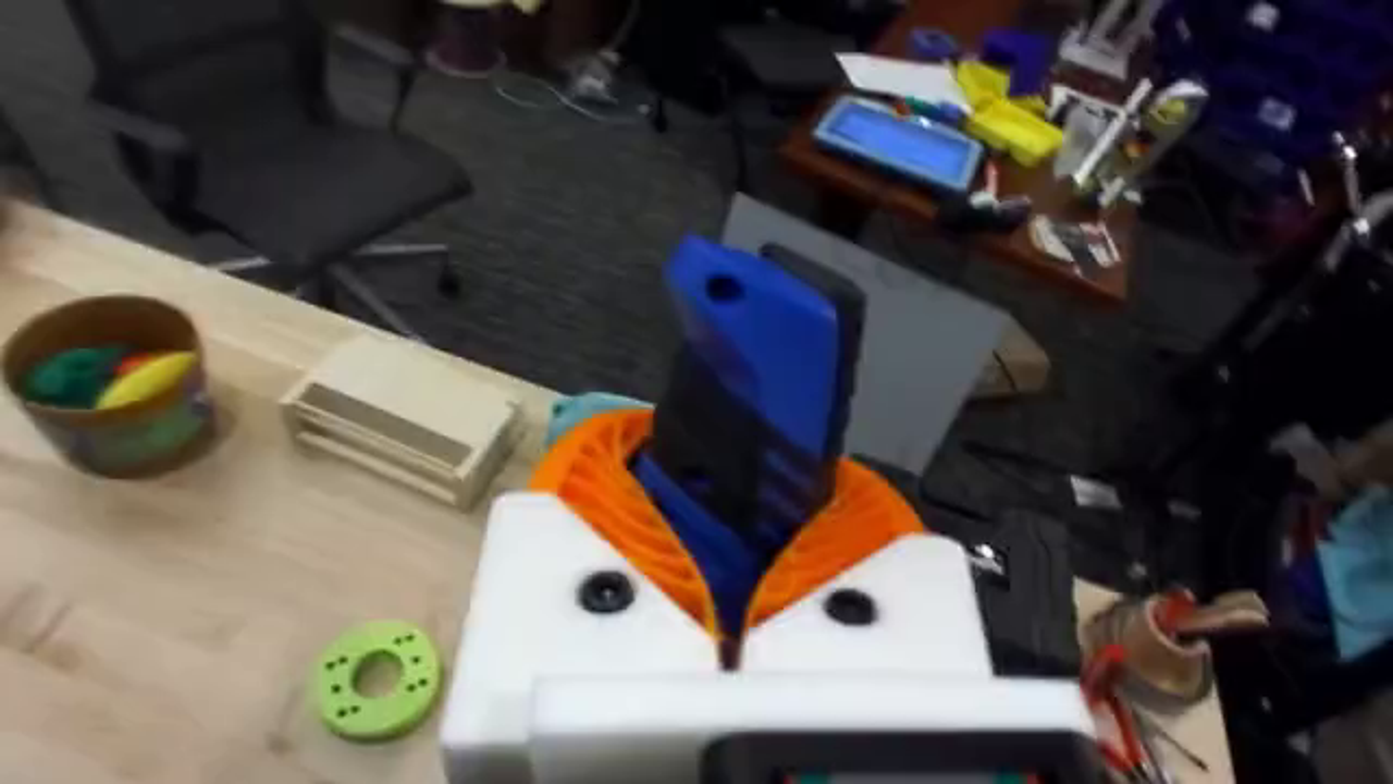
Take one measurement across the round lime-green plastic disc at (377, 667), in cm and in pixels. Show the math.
Actual size: about 8.8 cm
Endpoints: (377, 621), (377, 739)
Apparent size = 739 - 621 = 118 px
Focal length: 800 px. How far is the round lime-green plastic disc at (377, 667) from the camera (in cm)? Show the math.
Depth = focal length * actual size / apparent size = 800 * 8.8 / 118 = 59.7 cm
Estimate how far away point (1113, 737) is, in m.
0.708
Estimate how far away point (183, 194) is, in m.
1.413
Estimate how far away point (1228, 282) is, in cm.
325.1
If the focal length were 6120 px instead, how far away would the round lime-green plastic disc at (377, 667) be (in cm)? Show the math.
Depth = focal length * actual size / apparent size = 6120 * 8.8 / 118 = 456.4 cm
